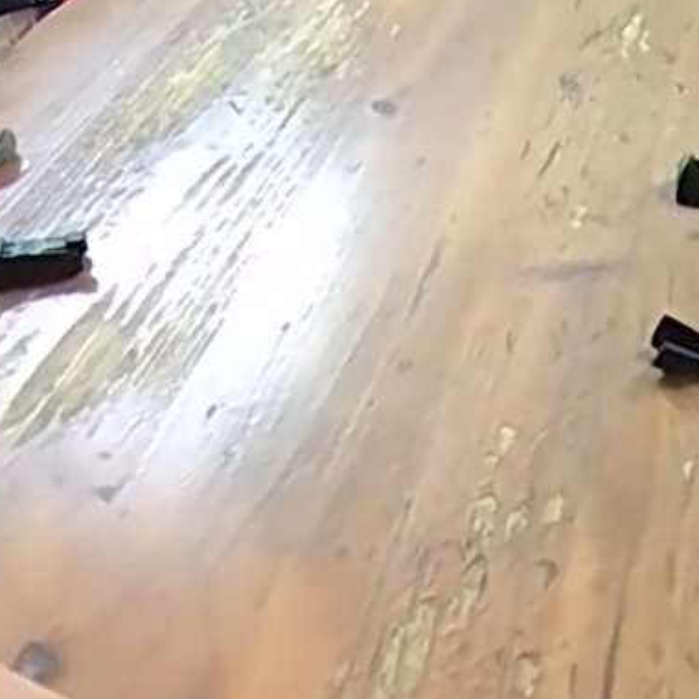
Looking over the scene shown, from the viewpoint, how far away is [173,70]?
2.123ft

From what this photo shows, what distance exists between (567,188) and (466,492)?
18.3cm

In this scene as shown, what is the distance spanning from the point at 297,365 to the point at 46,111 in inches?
10.81

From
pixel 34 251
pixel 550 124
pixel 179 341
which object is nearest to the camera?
pixel 179 341

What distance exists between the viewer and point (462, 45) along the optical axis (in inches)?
24.58

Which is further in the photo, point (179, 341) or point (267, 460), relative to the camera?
point (179, 341)

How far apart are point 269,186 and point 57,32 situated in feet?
0.95

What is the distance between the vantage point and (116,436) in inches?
16.11

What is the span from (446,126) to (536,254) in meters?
0.12

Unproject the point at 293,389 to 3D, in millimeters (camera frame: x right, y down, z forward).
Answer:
(-20, 14, 414)

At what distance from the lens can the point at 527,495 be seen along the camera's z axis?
0.36m

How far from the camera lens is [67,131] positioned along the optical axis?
23.49 inches

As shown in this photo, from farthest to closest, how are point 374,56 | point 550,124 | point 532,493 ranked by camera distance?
point 374,56 → point 550,124 → point 532,493

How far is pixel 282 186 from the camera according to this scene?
52.5 cm

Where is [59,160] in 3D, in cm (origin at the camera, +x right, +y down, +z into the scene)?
(-14.8, -9.6, 57.9)

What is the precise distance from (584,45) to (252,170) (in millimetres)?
197

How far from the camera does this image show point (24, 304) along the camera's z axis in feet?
1.57

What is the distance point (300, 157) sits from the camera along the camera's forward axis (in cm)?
54.3

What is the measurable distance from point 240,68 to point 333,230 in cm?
18.8

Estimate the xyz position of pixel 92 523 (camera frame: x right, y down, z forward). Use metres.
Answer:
(-0.084, 0.057, 0.377)

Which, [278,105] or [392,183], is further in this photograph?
[278,105]

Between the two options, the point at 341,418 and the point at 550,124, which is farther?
the point at 550,124

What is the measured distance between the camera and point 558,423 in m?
0.39
